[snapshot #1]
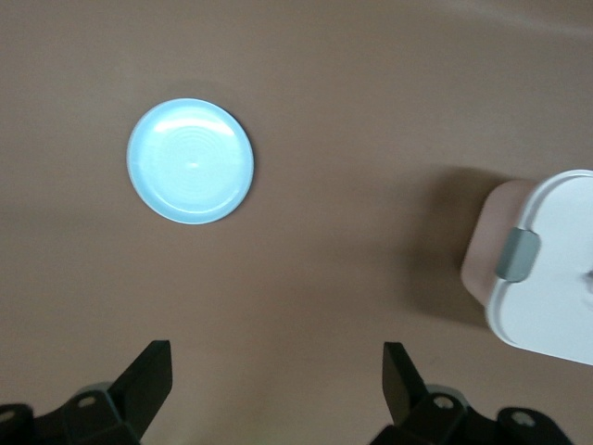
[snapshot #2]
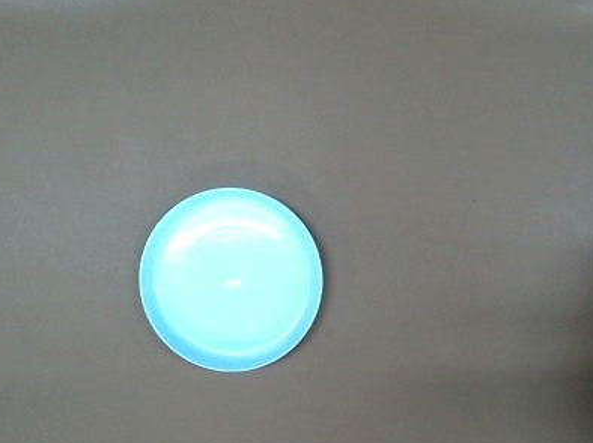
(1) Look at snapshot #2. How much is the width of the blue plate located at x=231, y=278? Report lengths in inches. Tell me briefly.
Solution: 7.4in or so.
